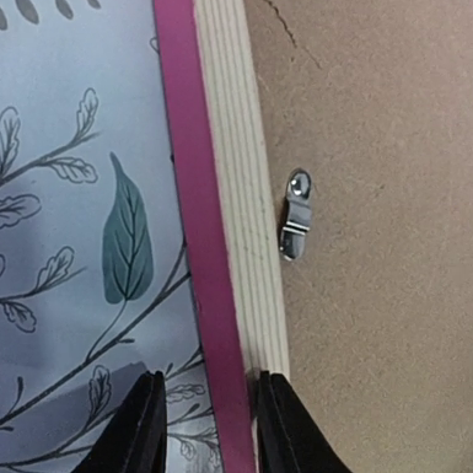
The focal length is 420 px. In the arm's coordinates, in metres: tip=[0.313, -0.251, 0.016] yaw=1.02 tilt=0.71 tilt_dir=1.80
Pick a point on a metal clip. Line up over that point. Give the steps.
Metal clip: pixel (296, 221)
Spot straight below the gripper: (185, 371)
Gap right in the picture ≈ 0.028 m
Gap up in the picture ≈ 0.041 m
Picture right, in the arm's axes = (cos(yaw), sin(yaw)) = (cos(1.02), sin(1.02)) = (0.523, 0.852)
Picture up, in the arm's axes = (-sin(yaw), cos(yaw)) = (-0.852, 0.523)
Move = gap right × picture right + gap up × picture up = 0.028 × (0.523, 0.852) + 0.041 × (-0.852, 0.523) = (-0.020, 0.045) m
New position = tip + move = (0.313, -0.251) + (-0.020, 0.045) = (0.293, -0.206) m
Distance to move = √((-0.020)² + 0.045²) = 0.049 m
Lined up already (within 0.02 m)? 0.049 ≥ 0.02, so no
